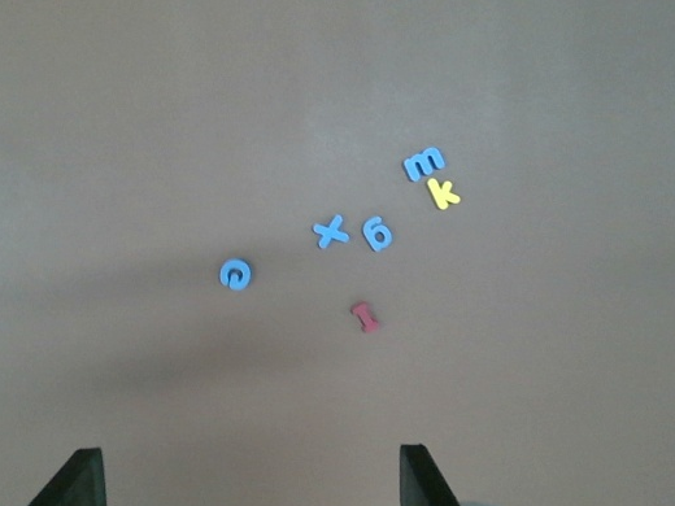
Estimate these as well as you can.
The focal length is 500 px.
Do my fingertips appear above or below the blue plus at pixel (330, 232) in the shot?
In the shot, the fingertips are below the blue plus at pixel (330, 232).
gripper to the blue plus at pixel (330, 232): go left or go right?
Right, judging by the image.
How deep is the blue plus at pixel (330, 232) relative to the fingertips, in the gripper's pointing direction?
Something like 361 mm.
